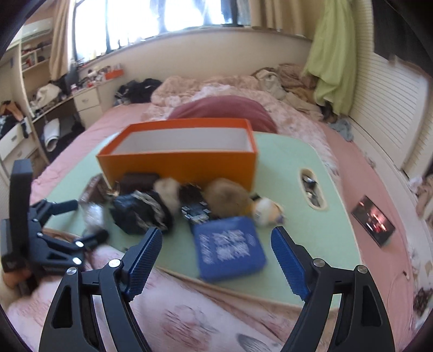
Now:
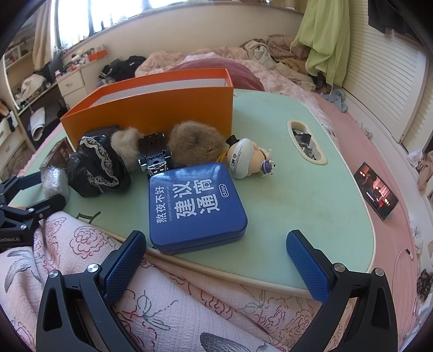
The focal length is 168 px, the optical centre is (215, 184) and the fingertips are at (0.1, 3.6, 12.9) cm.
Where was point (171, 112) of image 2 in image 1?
[203, 166]
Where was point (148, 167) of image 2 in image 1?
[191, 218]
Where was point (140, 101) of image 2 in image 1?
[178, 157]
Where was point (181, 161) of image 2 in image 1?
[216, 213]
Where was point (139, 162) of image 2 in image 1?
[183, 212]
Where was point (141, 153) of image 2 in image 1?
[181, 203]
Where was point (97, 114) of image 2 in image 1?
[136, 160]
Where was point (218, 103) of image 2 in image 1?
[243, 163]
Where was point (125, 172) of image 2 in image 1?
[169, 218]
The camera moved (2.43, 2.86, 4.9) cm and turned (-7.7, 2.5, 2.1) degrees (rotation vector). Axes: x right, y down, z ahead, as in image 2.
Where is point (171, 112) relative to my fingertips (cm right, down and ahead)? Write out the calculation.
Same point in image 1: (203, 166)
Lens distortion: too large to triangulate
Depth ≈ 16.5 cm
Right of the camera ≈ -4.8 cm
Down from the camera ≈ -7.8 cm
Offset = (right, down, depth) − fingertips = (-4.8, -7.8, 16.5) − (0.1, 3.6, 12.9) = (-4.9, -11.4, 3.6) cm
Would the fingertips close on that exact spot? no
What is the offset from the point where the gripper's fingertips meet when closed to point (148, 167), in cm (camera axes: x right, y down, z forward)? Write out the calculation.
Same point in image 1: (191, 218)
Lens distortion: too large to triangulate
Depth ≈ 13.5 cm
Right of the camera ≈ -5.8 cm
Down from the camera ≈ -1.4 cm
Offset = (right, down, depth) − fingertips = (-5.8, -1.4, 13.5) − (0.1, 3.6, 12.9) = (-5.9, -5.0, 0.6) cm
Would the fingertips close on that exact spot? no
